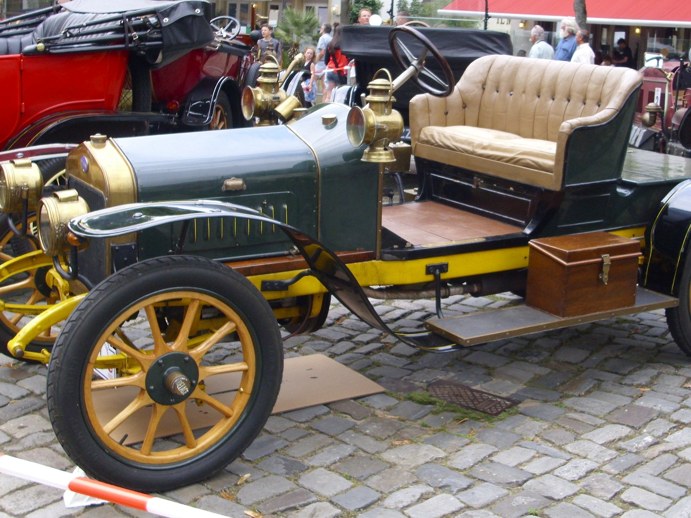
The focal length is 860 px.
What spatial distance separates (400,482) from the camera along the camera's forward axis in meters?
3.06

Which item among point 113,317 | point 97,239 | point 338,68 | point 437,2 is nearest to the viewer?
point 113,317

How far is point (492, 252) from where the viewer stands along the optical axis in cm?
388

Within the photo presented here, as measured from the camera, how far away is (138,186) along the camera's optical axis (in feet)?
10.4

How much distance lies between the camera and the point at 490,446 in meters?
3.34

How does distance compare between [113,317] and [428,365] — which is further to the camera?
[428,365]

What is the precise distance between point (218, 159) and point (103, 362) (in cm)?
88

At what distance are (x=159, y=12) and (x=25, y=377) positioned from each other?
9.99 feet

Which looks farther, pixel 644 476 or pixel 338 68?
pixel 338 68

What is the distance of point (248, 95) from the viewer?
410 centimetres

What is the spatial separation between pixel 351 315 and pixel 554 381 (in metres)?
1.37

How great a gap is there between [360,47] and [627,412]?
4.52 metres

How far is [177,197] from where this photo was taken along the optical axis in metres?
3.24

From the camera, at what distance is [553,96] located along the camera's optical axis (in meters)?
4.45

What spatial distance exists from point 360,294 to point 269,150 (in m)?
0.69

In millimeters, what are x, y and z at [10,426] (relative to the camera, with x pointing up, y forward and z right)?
(-670, 3496, -1342)

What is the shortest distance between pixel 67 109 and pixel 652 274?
3848 mm

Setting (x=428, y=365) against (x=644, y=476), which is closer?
(x=644, y=476)

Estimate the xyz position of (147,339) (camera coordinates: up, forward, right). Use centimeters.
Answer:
(-42, 450, -103)

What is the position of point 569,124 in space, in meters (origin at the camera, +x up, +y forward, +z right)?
(0.59, 3.76, 0.99)

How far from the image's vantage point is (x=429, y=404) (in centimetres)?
371

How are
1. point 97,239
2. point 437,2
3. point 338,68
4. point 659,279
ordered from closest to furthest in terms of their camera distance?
1. point 97,239
2. point 659,279
3. point 338,68
4. point 437,2

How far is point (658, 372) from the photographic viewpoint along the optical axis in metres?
4.12
